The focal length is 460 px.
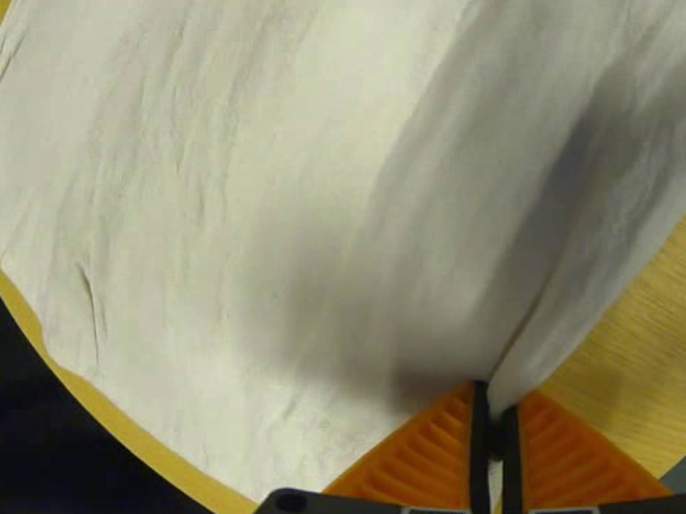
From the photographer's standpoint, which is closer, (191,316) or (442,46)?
(442,46)

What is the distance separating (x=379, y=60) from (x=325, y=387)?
14.1 cm

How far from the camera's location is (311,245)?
16.3cm

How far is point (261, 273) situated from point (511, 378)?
10.2 centimetres

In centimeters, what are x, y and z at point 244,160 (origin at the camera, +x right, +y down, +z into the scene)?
(-4.0, -4.0, 16.8)

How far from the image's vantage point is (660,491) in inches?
2.57

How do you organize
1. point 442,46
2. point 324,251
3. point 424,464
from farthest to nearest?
point 324,251, point 442,46, point 424,464

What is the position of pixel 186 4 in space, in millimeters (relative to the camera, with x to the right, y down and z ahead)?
(-86, -125, 172)

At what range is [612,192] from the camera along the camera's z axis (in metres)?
0.116

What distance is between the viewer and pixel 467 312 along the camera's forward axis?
0.474 feet

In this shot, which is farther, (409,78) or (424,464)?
(409,78)

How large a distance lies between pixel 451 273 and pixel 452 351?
0.107 ft

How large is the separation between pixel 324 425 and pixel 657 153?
175 mm

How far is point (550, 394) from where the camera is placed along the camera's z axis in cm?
14.5

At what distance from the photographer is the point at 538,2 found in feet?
0.357

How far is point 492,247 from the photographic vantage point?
136 mm

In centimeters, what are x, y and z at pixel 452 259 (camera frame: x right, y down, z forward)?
(3.5, 0.1, 14.1)

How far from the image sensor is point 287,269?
17.0 cm

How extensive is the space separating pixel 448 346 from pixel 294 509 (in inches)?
3.54

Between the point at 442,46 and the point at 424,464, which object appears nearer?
the point at 424,464

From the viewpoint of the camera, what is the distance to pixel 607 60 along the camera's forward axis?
4.17 inches

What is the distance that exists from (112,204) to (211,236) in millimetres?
73

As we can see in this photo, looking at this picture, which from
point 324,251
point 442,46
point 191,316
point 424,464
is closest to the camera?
point 424,464
